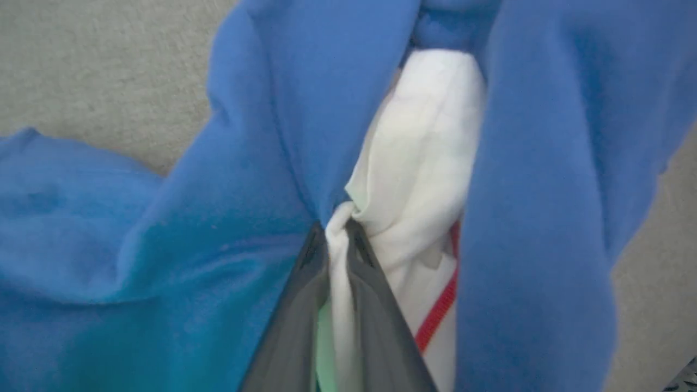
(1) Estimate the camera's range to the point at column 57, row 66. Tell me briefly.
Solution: 115 millimeters or so.
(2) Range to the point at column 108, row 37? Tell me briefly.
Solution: It's roughly 123 millimeters from the lens.
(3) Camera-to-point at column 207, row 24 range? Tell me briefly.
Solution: The depth is 132 millimeters.
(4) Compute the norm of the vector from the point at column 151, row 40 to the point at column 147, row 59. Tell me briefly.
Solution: My estimate is 12 millimeters.
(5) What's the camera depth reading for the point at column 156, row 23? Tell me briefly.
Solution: 129 millimeters or so.
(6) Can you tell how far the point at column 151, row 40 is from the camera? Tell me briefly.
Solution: I'd estimate 125 millimeters.
